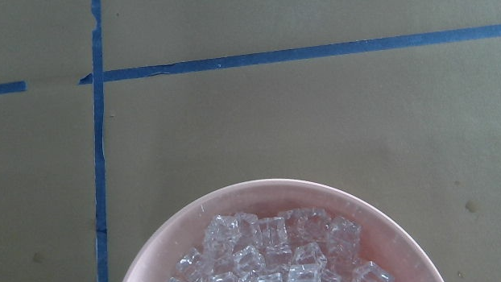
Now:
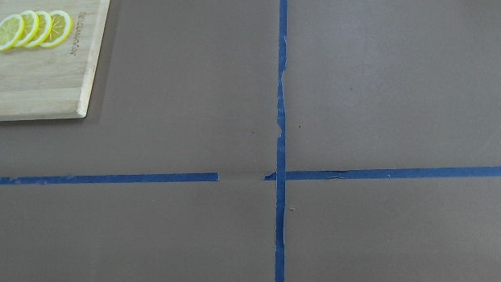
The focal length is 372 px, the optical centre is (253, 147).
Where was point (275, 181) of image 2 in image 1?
[91, 85]
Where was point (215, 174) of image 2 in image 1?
[22, 83]
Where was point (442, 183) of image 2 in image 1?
[278, 68]
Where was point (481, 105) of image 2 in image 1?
out of view
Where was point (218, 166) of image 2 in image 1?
[25, 72]
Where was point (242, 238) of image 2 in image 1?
[57, 155]
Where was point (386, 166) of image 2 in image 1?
[216, 54]
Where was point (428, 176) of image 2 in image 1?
[263, 62]
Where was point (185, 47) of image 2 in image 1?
out of view
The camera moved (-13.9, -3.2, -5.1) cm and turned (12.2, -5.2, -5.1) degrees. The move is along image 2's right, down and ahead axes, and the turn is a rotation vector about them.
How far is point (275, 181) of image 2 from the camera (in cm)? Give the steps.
In image 1: (91, 85)
Lens distortion: small
Corrected for the turn = (91, 85) rotated by (-12.2, 5.2, 5.1) degrees = (134, 153)
Parallax in x = 134 - 275 = -141 px
Pixels from centre = 134 - 253 = -119 px
Depth = (focal length · move right - pixels from centre · move ahead) / parallax = (372 · (-13.9) - (-119) · (-5.1)) / (-141) = (-5170.8 - 606.9) / (-141) = -5777.7 / (-141) = 41.0 cm
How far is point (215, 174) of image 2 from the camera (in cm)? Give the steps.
In image 1: (22, 83)
Lens distortion: small
Corrected for the turn = (22, 83) rotated by (-12.2, 5.2, 5.1) degrees = (73, 146)
Parallax in x = 73 - 215 = -142 px
Pixels from centre = 73 - 253 = -180 px
Depth = (focal length · move right - pixels from centre · move ahead) / parallax = (372 · (-13.9) - (-180) · (-5.1)) / (-142) = (-5170.8 - 918) / (-142) = -6088.8 / (-142) = 42.9 cm
